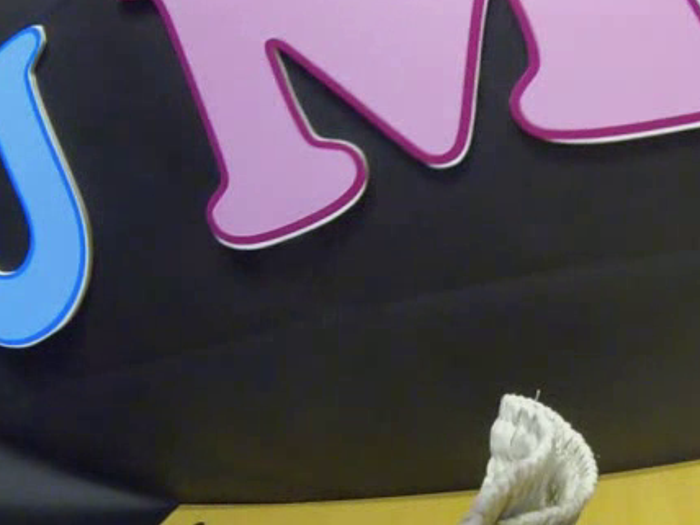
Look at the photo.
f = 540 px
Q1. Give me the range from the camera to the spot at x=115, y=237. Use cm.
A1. 39.8 cm

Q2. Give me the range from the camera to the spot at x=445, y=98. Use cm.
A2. 28.8 cm

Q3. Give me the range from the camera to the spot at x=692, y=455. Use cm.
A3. 36.7 cm

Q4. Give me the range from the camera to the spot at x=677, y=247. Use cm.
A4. 28.9 cm

